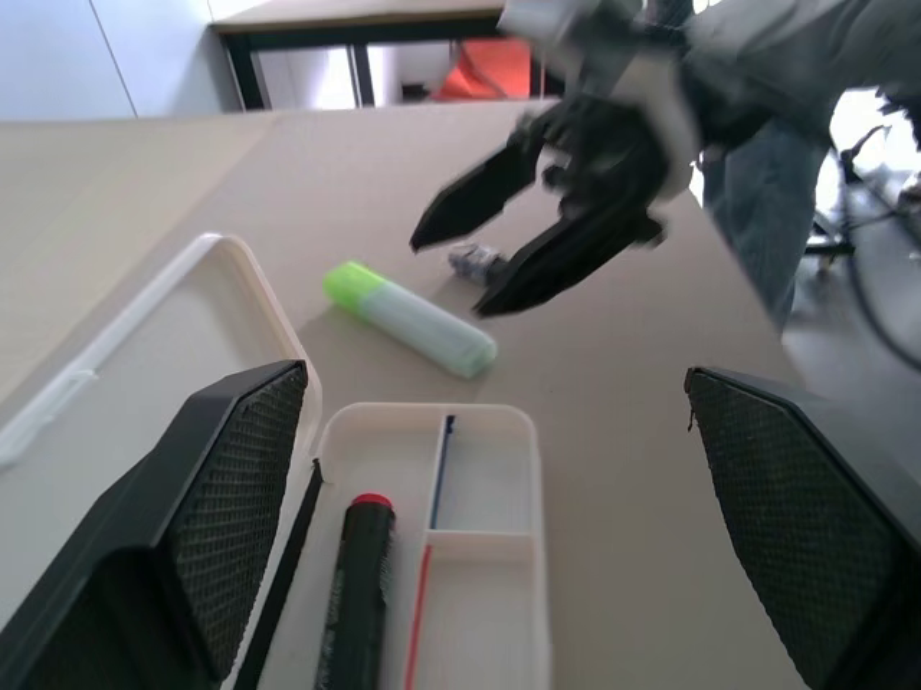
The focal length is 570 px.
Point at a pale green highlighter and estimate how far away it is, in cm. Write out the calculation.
Location: (409, 316)
Edge pixels: (397, 340), (421, 297)
Apparent size = sqrt((421 - 397)^2 + (340 - 297)^2) = 49 px
Physical size ≈ 2.5 cm
Depth = focal length * physical size / apparent size = 570 * 2.5 / 49 = 29.1 cm
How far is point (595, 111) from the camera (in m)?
0.215
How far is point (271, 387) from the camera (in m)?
0.087
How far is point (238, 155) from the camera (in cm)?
52.1
